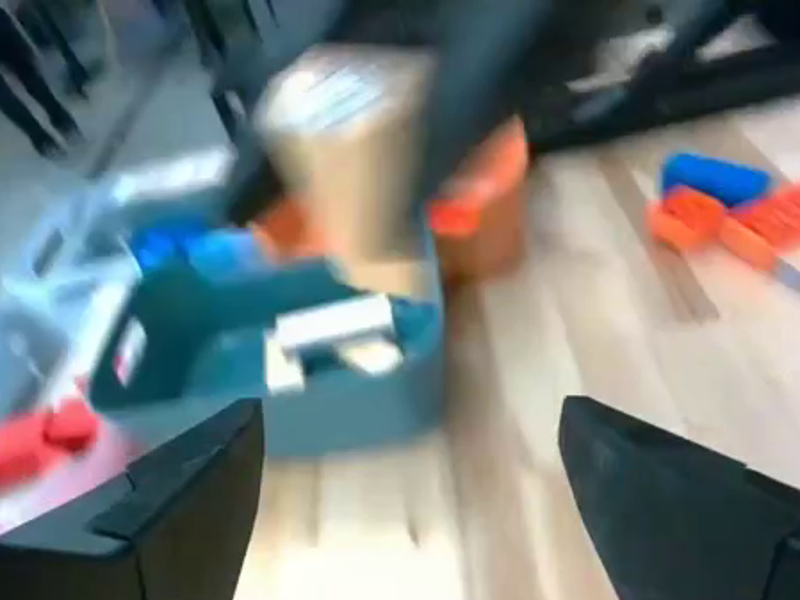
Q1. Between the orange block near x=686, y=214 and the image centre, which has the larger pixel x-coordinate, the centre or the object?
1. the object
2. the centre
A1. 1. the object

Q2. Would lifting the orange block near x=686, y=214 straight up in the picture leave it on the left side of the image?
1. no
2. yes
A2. 1. no

